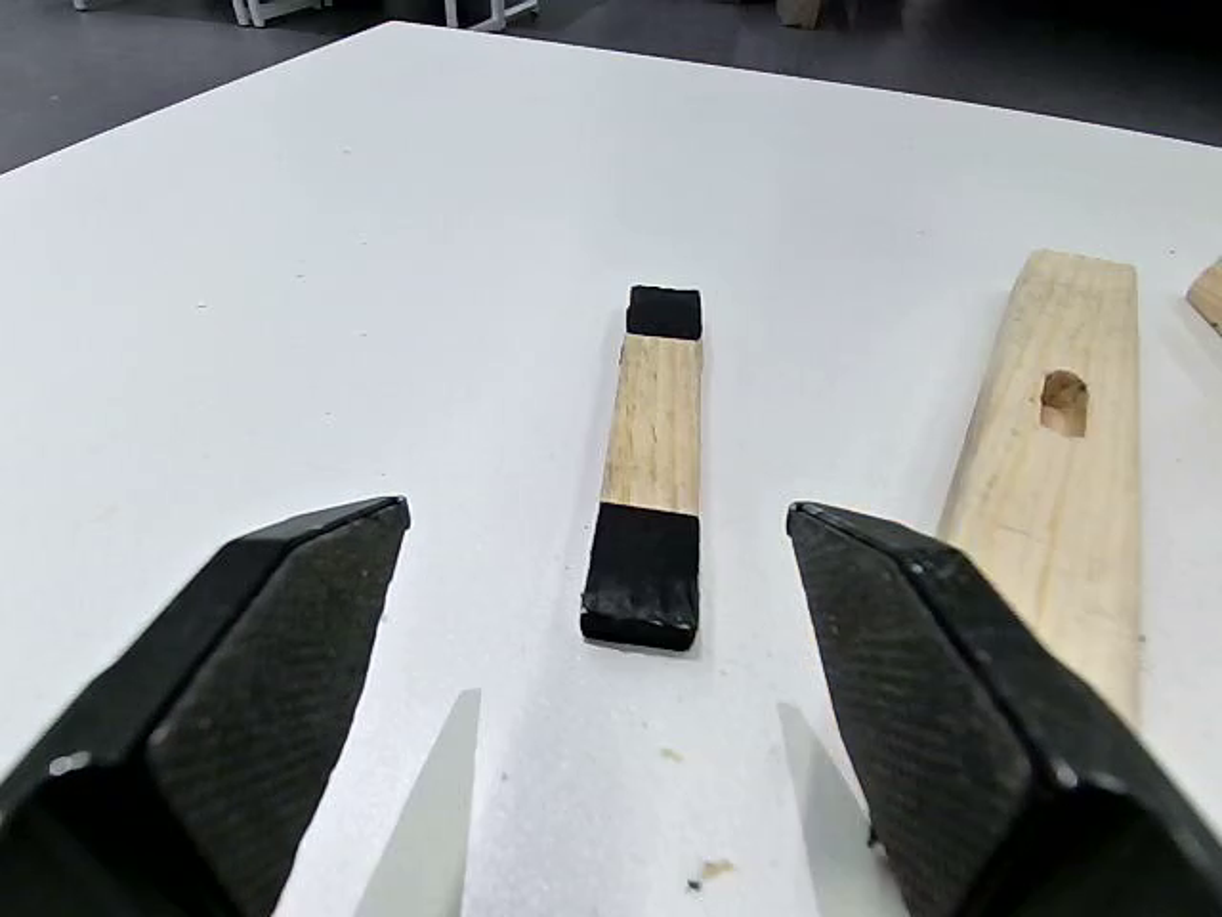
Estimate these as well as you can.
width of the short crossbar ... 0.026 m
the short crossbar depth from viewpoint ... 0.159 m
